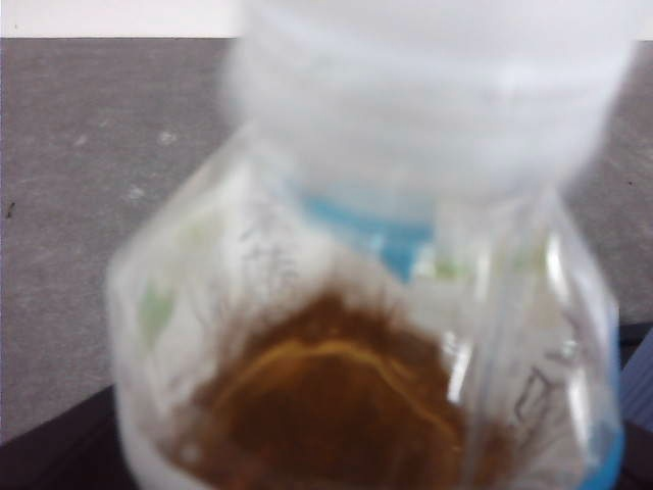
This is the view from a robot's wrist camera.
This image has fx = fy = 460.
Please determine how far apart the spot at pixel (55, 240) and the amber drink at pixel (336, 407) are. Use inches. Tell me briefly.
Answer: Around 8.4 in.
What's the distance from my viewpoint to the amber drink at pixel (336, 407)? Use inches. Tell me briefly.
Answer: Depth: 7.8 in.
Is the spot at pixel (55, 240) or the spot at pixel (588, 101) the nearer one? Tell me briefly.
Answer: The spot at pixel (55, 240) is in front.
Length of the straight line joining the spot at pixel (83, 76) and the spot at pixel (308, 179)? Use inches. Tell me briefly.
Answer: Around 10.4 in.
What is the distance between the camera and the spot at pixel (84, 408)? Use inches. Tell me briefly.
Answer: Around 3.5 in.
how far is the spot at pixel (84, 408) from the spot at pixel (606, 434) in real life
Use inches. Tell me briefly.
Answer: Somewhere around 3.7 in.
